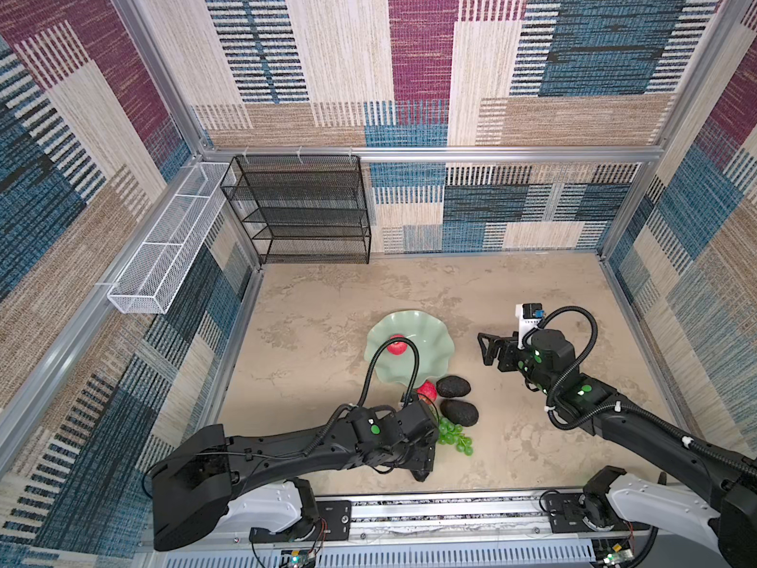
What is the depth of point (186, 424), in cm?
88.8
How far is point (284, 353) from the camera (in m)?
1.023
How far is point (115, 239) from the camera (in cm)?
69.2
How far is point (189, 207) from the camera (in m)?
0.874
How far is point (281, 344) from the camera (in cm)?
102.4
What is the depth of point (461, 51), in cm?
78.7
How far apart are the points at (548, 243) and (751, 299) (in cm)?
59.8
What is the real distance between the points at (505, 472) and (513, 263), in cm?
65.2
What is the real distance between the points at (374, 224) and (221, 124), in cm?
48.3
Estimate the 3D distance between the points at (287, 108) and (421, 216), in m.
0.474
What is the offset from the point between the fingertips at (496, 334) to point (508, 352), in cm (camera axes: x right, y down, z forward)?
0.3, 2.5, -10.4
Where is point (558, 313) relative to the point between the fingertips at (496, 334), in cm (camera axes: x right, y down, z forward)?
9.0, -5.7, -13.6
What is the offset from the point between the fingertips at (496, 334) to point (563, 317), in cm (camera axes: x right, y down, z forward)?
9.9, -4.8, -13.4
